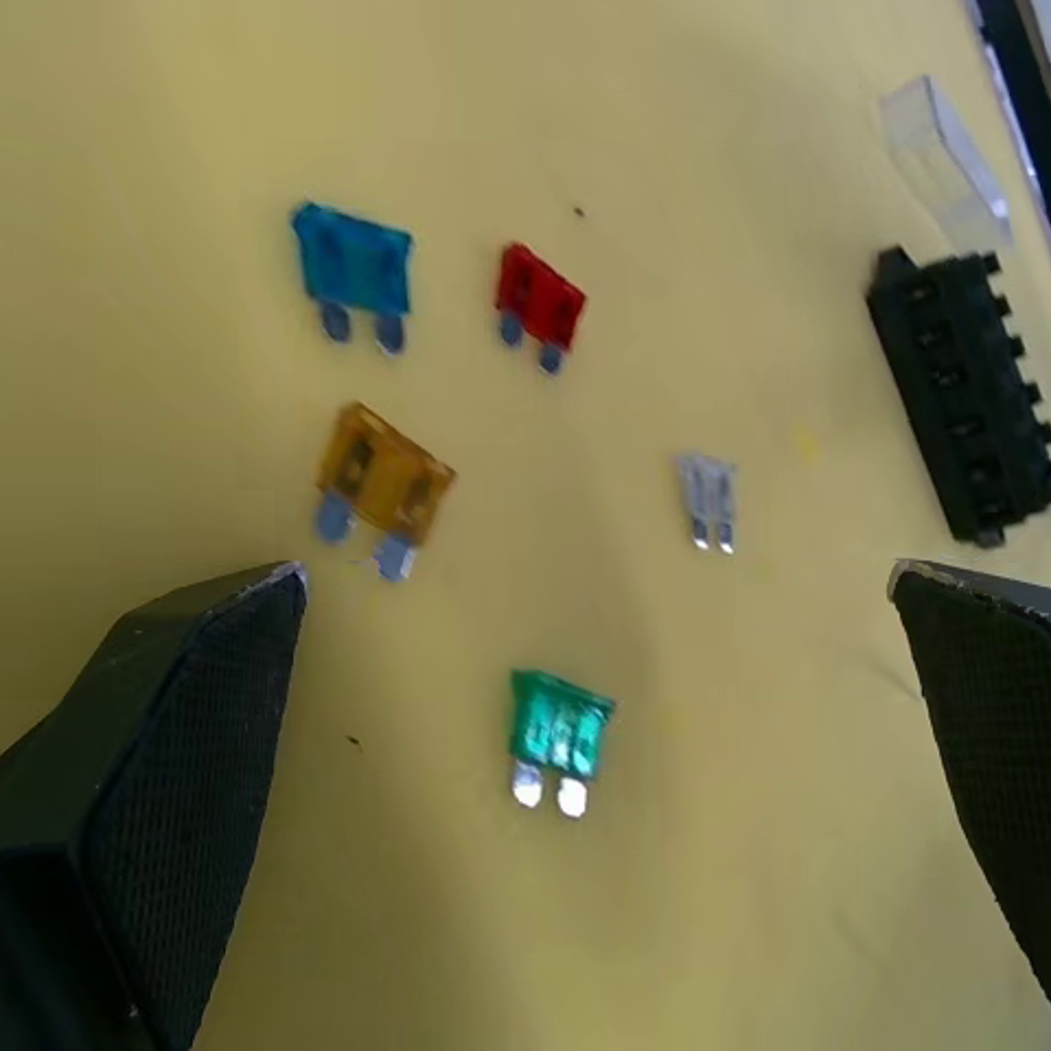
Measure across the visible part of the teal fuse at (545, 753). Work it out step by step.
Physical span ~ 1.9 cm
Endpoints: (531, 805), (566, 681)
Apparent span = sqrt((566 - 531)**2 + (805 - 681)**2) = 129 px
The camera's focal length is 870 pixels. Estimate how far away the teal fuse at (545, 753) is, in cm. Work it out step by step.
Distance = focal length * physical span / apparent span = 870 * 1.9 / 129 = 12.8 cm
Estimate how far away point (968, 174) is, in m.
0.360
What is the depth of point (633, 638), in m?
0.151
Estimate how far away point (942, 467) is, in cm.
29.1
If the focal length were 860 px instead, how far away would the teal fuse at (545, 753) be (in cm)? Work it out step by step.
Distance = focal length * physical span / apparent span = 860 * 1.9 / 129 = 12.7 cm
